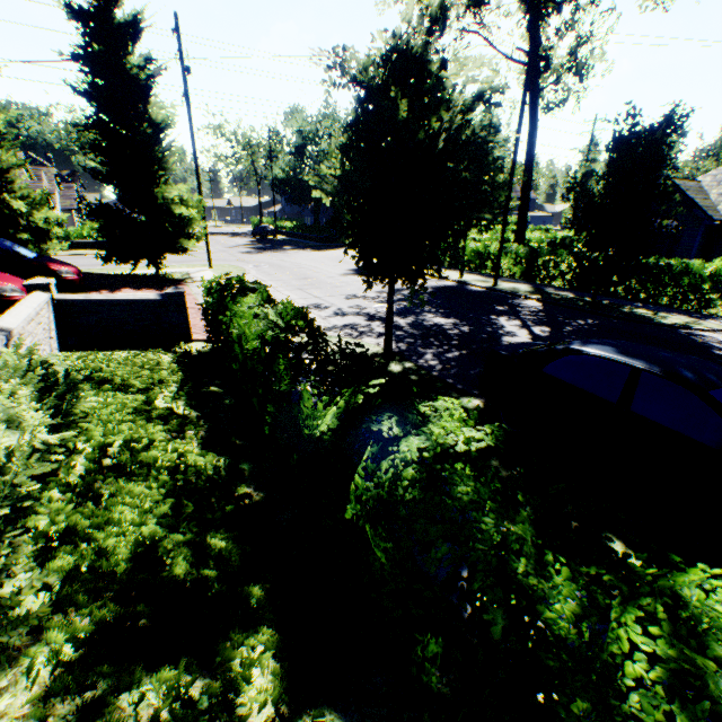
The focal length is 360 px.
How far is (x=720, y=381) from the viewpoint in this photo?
3.99 metres

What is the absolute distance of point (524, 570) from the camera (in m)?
1.67

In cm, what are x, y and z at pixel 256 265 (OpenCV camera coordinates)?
(-677, -618, 2342)

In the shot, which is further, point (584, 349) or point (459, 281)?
point (459, 281)

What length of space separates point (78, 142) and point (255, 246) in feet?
211

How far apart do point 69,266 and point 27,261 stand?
43.4 inches

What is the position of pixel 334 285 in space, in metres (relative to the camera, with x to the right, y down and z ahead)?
(-1.28, -3.61, 17.38)

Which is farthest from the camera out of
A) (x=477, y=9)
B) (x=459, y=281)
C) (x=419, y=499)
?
(x=477, y=9)

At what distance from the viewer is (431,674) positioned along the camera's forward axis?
209 centimetres

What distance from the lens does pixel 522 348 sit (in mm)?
6012

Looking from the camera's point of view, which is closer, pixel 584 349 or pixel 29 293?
pixel 584 349

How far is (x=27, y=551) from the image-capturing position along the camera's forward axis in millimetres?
2535

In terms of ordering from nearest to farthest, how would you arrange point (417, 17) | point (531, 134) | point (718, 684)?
point (718, 684) → point (417, 17) → point (531, 134)

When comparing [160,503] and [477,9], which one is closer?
[160,503]

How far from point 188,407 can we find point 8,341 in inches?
101

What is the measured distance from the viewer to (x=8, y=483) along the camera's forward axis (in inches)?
102

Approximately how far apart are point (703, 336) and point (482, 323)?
6378 millimetres

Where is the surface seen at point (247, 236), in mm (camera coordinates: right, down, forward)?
(-16037, -17633, 51062)

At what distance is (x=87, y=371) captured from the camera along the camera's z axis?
6312mm

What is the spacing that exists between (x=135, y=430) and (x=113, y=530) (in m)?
1.72

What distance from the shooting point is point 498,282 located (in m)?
18.5

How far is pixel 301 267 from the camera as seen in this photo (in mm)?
22938

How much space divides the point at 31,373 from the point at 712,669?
16.7 ft
